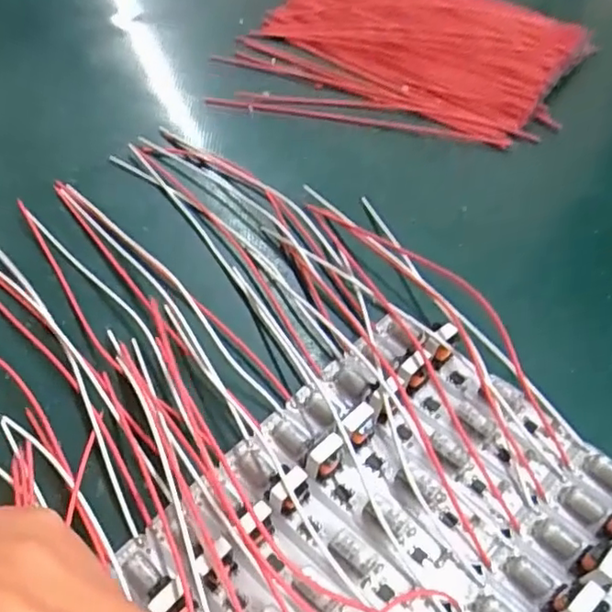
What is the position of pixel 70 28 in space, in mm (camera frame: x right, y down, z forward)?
(-156, -180, 415)

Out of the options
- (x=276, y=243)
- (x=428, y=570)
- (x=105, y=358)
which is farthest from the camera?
(x=276, y=243)

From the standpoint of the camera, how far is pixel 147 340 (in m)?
0.211

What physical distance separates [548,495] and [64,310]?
174mm

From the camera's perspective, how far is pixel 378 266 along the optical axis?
24.0 centimetres

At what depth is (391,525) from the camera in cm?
17.0

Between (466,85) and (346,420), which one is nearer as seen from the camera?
(346,420)

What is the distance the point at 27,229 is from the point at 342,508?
6.76 inches

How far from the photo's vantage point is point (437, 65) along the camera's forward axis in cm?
30.6

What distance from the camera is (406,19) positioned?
0.320m

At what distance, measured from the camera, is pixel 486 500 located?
18.5 centimetres

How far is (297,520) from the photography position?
0.572 ft

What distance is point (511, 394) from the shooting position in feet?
0.665

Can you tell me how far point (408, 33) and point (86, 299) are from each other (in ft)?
0.657

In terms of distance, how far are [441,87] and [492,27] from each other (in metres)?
0.039

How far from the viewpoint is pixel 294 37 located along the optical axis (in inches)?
13.10

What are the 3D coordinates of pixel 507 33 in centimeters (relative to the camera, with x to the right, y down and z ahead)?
(9.0, -12.2, 31.1)

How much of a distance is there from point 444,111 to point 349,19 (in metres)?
0.073

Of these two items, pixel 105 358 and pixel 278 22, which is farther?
pixel 278 22

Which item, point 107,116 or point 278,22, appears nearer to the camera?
point 278,22

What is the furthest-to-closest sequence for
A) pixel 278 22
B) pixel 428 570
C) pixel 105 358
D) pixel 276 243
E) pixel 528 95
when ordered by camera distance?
1. pixel 278 22
2. pixel 528 95
3. pixel 276 243
4. pixel 105 358
5. pixel 428 570

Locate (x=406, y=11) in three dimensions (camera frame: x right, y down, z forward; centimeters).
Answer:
(4.6, -13.9, 32.2)

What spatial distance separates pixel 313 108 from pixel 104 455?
0.191m
